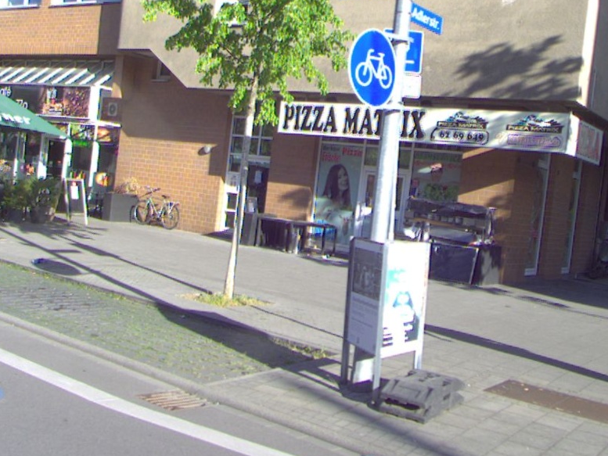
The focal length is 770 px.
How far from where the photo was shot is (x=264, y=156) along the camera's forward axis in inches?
912

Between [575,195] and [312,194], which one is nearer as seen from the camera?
[312,194]

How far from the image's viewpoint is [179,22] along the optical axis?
33.2ft

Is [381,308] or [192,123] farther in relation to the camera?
[192,123]

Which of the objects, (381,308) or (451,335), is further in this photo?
(451,335)

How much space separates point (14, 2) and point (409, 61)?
2445 centimetres

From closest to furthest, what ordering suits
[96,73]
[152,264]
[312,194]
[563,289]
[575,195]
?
1. [152,264]
2. [563,289]
3. [312,194]
4. [575,195]
5. [96,73]

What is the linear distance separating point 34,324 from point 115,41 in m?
16.1

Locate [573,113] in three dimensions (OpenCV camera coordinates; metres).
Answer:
(5.54, -2.27, 15.76)

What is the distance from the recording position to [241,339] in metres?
8.73

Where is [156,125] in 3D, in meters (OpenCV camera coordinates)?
(-4.35, -2.92, 22.86)

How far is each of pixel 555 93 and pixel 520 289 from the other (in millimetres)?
4222

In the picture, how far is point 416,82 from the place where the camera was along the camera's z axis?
26.1 ft

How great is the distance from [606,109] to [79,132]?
16.3m

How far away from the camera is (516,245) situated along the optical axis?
1721cm

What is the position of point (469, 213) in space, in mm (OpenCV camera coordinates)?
(3611, -315, 16821)

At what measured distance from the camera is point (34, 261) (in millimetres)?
12942

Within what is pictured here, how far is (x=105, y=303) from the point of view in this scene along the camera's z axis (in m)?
10.2

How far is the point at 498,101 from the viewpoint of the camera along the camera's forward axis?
615 inches

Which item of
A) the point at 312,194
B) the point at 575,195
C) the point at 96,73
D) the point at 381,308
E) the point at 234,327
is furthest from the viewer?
the point at 96,73

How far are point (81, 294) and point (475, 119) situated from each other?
8971 millimetres

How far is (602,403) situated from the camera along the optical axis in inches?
276

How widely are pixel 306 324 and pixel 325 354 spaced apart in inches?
57.1
